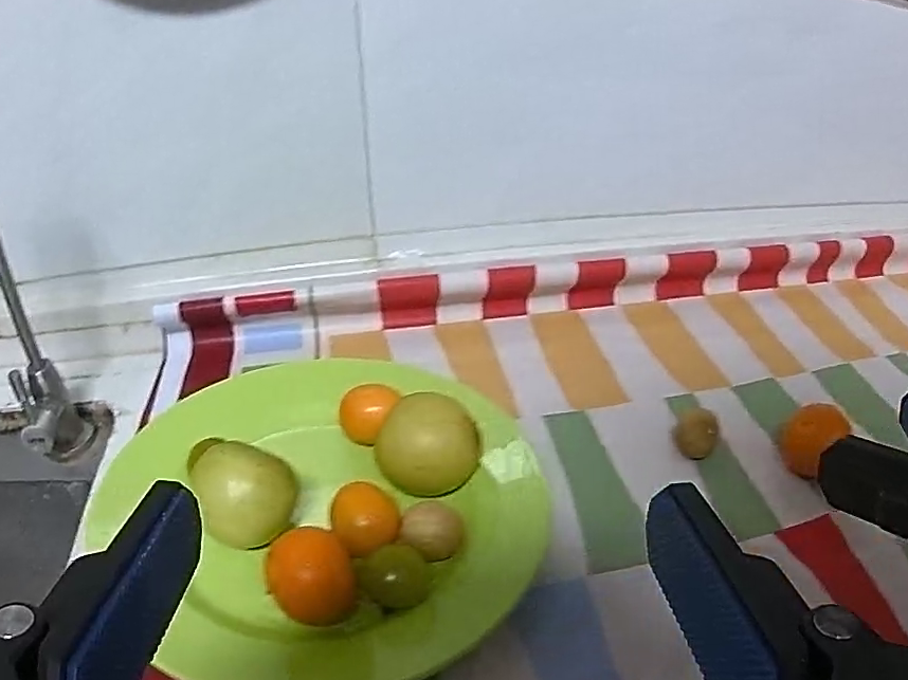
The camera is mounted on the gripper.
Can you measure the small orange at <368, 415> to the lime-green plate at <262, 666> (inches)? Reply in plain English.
The direct distance between the small orange at <368, 415> and the lime-green plate at <262, 666> works out to 5.6 inches.
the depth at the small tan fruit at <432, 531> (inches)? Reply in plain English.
Looking through the camera, the small tan fruit at <432, 531> is about 10.4 inches away.
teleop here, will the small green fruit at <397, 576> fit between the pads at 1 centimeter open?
nope
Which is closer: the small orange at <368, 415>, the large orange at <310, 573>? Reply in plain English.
In the depth comparison of the small orange at <368, 415> and the large orange at <310, 573>, the closer one is the large orange.
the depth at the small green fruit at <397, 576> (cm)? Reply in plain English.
From the viewpoint of this photo, the small green fruit at <397, 576> is 24.2 centimeters away.
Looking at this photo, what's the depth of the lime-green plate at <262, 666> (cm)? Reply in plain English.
Relative to the camera, the lime-green plate at <262, 666> sits at a depth of 21.5 centimeters.
